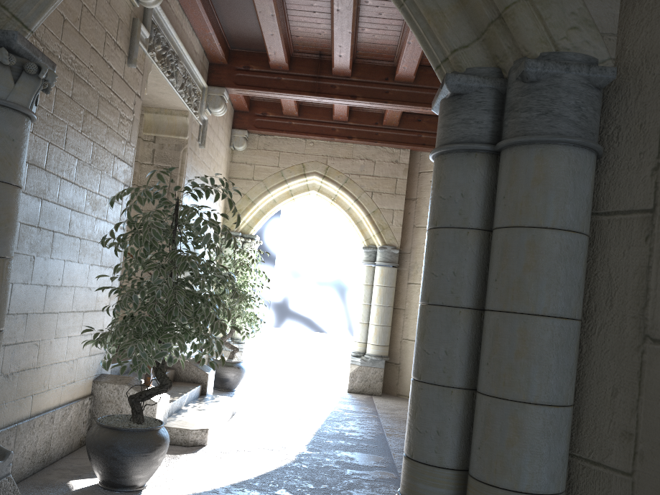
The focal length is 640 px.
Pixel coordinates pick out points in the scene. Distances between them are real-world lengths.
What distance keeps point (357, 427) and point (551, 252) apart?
3.94 meters

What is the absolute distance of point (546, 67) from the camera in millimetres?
1735

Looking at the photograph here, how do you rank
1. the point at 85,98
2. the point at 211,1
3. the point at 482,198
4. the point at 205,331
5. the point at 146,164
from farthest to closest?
1. the point at 146,164
2. the point at 211,1
3. the point at 85,98
4. the point at 205,331
5. the point at 482,198

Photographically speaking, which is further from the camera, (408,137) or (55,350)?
(408,137)

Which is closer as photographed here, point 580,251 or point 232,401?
point 580,251

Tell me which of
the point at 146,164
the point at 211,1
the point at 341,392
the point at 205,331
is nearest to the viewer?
the point at 205,331

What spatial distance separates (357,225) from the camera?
7.73 meters

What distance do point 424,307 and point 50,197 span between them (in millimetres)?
2070

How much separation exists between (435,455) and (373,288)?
5.84m

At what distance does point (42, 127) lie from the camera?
116 inches

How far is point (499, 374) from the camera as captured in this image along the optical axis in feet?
5.60

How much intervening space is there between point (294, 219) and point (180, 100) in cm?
435

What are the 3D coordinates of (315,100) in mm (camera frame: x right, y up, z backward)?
(-140, 1410, -6199)

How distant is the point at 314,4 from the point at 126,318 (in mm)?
3107

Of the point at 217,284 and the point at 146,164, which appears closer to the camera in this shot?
the point at 217,284

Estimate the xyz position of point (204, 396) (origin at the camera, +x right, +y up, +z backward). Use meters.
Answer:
(-1.07, -1.27, -5.35)

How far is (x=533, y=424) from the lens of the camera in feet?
5.42

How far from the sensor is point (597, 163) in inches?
72.8

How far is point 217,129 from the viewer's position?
678 centimetres

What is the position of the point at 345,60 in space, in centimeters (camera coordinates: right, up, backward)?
(14, 164, -568)

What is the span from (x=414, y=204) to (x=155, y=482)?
5.22 m

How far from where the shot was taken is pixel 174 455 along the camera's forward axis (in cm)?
381

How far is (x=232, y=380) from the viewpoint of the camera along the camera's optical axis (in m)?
6.43
